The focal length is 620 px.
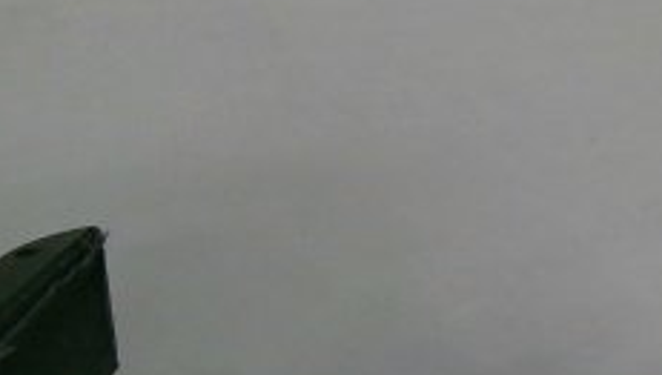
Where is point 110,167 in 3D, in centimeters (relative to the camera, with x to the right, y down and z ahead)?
(-5.5, -0.5, 15.8)

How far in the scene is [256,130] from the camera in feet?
0.568

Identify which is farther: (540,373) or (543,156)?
(543,156)

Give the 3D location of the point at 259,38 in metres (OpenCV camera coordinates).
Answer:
(-0.023, -0.047, 0.201)

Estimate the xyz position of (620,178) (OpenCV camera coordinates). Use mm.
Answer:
(84, -2, 178)

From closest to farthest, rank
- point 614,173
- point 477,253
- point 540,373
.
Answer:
point 540,373, point 477,253, point 614,173

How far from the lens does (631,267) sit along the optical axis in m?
0.156

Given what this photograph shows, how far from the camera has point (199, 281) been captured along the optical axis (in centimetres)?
13.9

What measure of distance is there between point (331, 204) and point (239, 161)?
0.027 metres

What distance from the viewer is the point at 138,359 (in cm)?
12.5

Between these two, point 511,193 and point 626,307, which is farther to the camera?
point 511,193

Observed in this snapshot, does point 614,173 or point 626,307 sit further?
point 614,173

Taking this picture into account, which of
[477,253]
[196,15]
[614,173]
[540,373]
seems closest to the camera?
[540,373]

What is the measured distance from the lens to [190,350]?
0.127 metres

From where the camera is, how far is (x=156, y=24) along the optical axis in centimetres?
19.8

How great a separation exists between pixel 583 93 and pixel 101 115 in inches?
5.89

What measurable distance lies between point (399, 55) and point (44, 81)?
0.351ft

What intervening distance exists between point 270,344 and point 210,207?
0.130 feet

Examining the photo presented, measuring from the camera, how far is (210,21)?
0.204 metres

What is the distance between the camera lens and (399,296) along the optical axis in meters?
0.142

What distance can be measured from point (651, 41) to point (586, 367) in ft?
0.493

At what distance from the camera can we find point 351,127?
179 millimetres

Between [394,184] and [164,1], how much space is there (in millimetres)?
102
